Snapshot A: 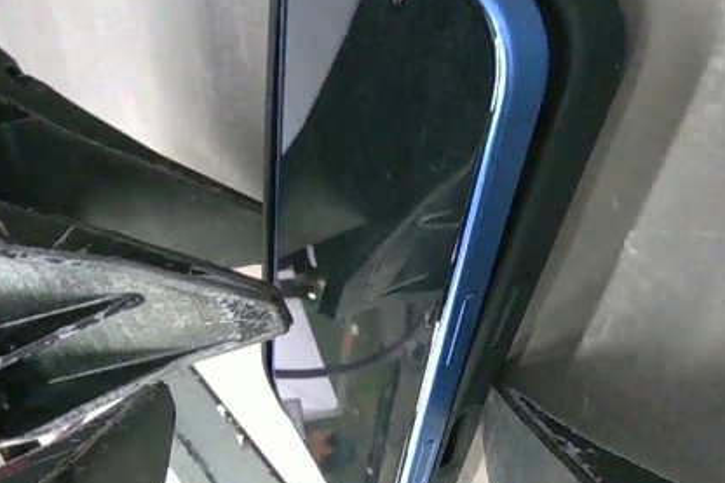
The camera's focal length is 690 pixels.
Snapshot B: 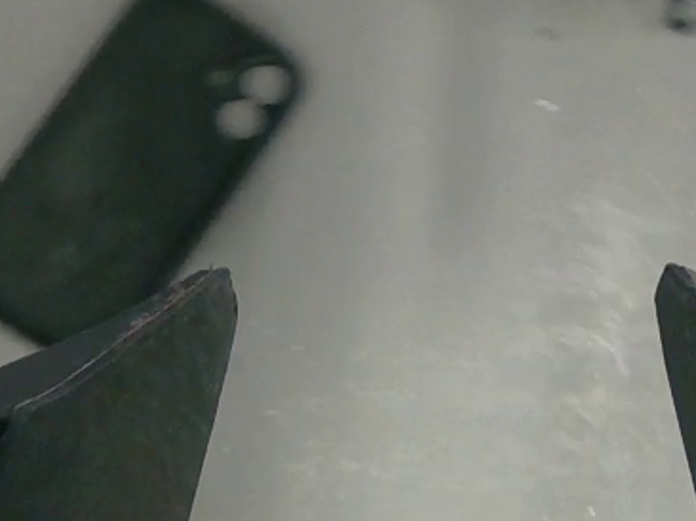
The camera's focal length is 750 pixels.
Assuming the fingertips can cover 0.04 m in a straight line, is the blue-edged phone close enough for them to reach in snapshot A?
No.
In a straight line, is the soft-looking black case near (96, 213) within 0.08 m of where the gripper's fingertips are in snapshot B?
No.
